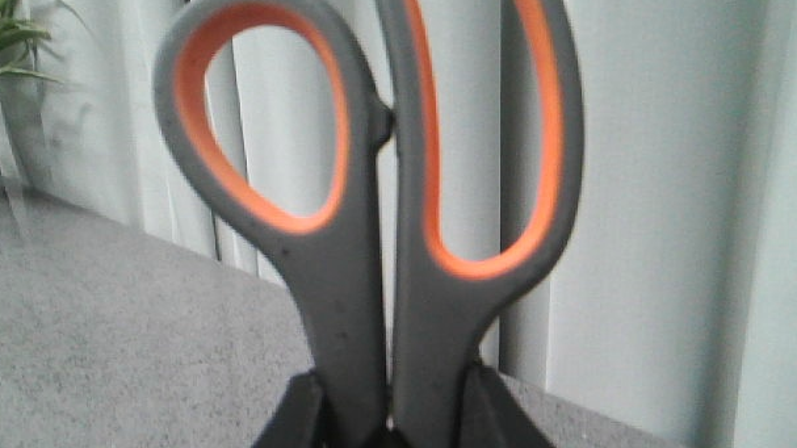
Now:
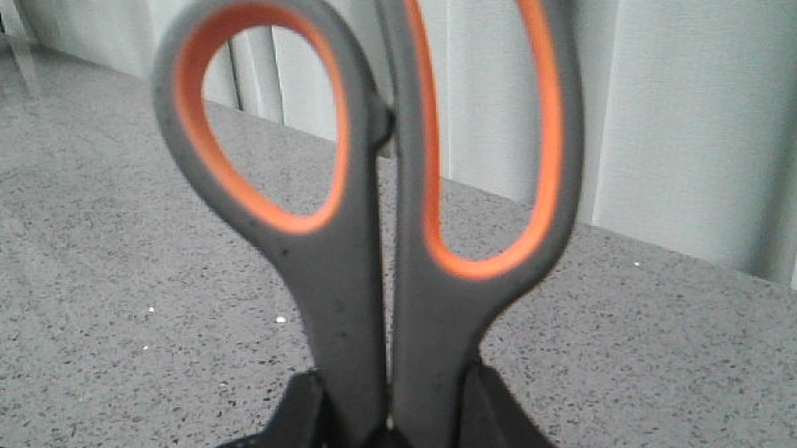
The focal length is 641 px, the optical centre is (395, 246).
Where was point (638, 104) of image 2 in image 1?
[577, 284]
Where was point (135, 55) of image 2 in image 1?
[122, 202]
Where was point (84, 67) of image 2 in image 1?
[72, 212]
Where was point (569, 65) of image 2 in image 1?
moved
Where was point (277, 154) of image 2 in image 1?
[249, 308]
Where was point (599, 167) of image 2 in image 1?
[547, 337]
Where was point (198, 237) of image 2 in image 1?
[163, 401]
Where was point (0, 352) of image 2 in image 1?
out of view
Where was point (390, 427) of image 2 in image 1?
moved
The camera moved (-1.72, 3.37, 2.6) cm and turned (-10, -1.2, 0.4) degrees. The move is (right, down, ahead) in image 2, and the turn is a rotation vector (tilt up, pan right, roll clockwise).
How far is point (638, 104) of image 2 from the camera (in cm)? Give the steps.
In image 1: (577, 284)
Lens distortion: small
Corrected for the turn = (577, 284) rotated by (10, 1.2, -0.4) degrees = (592, 170)
Parallax in y = 170 - 104 = 66 px
Pixels from centre = 170 - 246 = -76 px
Depth = (focal length × move down - pixels from centre × move ahead) / parallax = (641 × 3.37 - (-76) × 2.6) / 66 = (2160.17 - (-197.6)) / 66 = 2357.77 / 66 = 35.7 cm
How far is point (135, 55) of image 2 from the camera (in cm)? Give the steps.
In image 1: (122, 202)
Lens distortion: small
Corrected for the turn = (122, 202) rotated by (10, 1.2, -0.4) degrees = (130, 90)
Parallax in y = 90 - 55 = 35 px
Pixels from centre = 90 - 246 = -156 px
Depth = (focal length × move down - pixels from centre × move ahead) / parallax = (641 × 3.37 - (-156) × 2.6) / 35 = (2160.17 - (-405.6)) / 35 = 2565.77 / 35 = 73.3 cm
